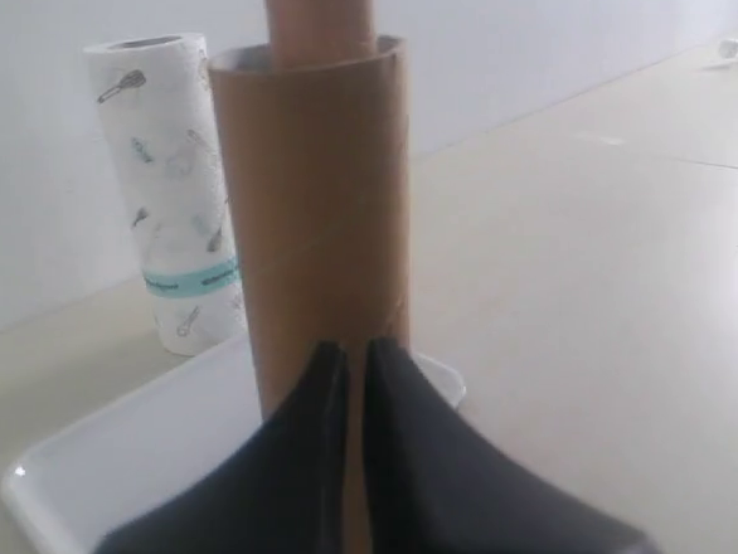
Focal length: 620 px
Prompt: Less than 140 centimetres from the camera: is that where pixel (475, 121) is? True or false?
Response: True.

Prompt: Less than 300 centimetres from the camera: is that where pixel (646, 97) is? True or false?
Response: True.

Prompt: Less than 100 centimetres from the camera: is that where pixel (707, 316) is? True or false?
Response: True.

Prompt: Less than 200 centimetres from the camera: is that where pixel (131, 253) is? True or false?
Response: True.

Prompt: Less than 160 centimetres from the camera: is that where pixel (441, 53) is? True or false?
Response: True.

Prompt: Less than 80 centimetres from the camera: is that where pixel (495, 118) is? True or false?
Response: False.

